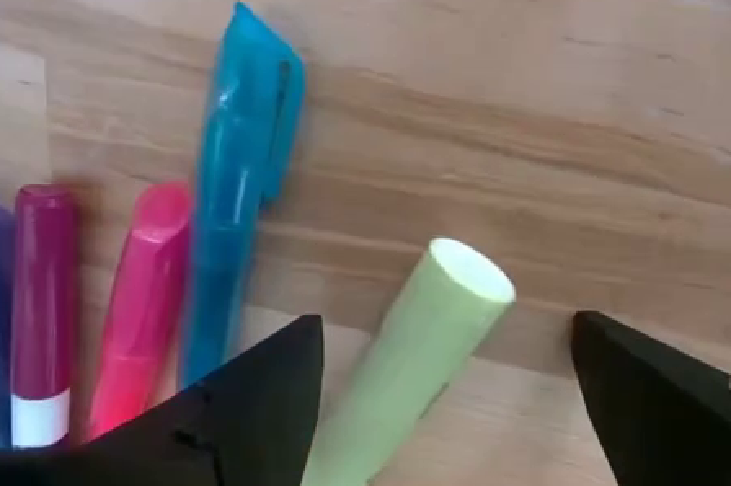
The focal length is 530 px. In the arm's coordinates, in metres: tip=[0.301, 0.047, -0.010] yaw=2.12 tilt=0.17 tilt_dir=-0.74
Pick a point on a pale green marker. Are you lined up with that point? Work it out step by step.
Pale green marker: at (456, 297)
Spot straight below the gripper: (456, 334)
Error right in the image: about 0.000 m
Error up in the image: about 0.009 m
Image right, in the arm's axes = (cos(yaw), sin(yaw)) = (cos(2.12), sin(2.12)) = (-0.522, 0.853)
Image up, in the arm's axes = (-sin(yaw), cos(yaw)) = (-0.853, -0.522)
Move = error right * image right + error up * image up = 0.000 * (-0.522, 0.853) + 0.009 * (-0.853, -0.522) = (-0.008, -0.005) m
Goal = tip + move = (0.301, 0.047) + (-0.008, -0.005) = (0.293, 0.042) m
Length of the move = sqrt((-0.008)^2 + (-0.005)^2) = 0.009 m
Lined up (within 0.02 m)? 0.009 < 0.02, so yes
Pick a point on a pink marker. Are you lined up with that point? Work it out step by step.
Pink marker: at (155, 256)
Spot straight below the gripper: (456, 334)
Error right in the image: about -0.058 m
Error up in the image: about 0.016 m
Image right, in the arm's axes = (cos(yaw), sin(yaw)) = (cos(2.12), sin(2.12)) = (-0.522, 0.853)
Image up, in the arm's axes = (-sin(yaw), cos(yaw)) = (-0.853, -0.522)
Move = error right * image right + error up * image up = -0.058 * (-0.522, 0.853) + 0.016 * (-0.853, -0.522) = (0.017, -0.058) m
Goal = tip + move = (0.301, 0.047) + (0.017, -0.058) = (0.318, -0.011) m
Length of the move = sqrt(0.017^2 + (-0.058)^2) = 0.060 m
Lined up (within 0.02 m)? 0.060 >= 0.02, so no
